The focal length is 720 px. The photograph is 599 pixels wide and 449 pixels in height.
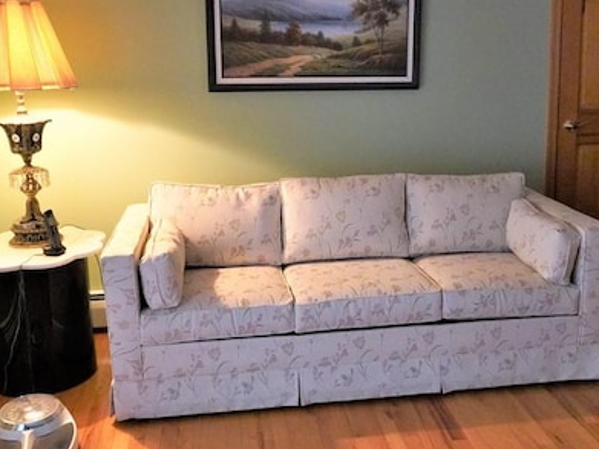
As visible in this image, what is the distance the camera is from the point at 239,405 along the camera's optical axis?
2.77 m

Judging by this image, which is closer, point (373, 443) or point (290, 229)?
point (373, 443)

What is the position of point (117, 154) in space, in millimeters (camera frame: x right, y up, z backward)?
(-860, 335, -3452)

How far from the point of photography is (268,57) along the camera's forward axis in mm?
3421

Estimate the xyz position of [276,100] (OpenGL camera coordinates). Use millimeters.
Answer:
(-110, 602, -3487)

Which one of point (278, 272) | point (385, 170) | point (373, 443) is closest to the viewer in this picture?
point (373, 443)

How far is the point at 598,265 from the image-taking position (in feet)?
9.28

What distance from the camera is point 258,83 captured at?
3.44 meters

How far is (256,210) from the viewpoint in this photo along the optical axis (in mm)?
3156

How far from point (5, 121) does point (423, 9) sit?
1.97m

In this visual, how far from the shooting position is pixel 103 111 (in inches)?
134

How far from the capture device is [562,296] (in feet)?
9.31

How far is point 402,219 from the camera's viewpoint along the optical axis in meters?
3.25

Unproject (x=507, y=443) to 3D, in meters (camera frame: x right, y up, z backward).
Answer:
(0.73, -0.76, -2.52)

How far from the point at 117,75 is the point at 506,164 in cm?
199

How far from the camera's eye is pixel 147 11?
10.9ft

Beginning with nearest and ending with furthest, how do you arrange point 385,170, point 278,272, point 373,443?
point 373,443 < point 278,272 < point 385,170

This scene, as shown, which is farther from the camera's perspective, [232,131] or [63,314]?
[232,131]

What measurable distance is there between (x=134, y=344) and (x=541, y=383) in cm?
161

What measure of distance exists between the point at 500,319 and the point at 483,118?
1.23 meters

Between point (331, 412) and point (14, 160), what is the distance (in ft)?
6.22

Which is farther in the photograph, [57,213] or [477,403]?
[57,213]

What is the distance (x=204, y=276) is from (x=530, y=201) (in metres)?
1.51
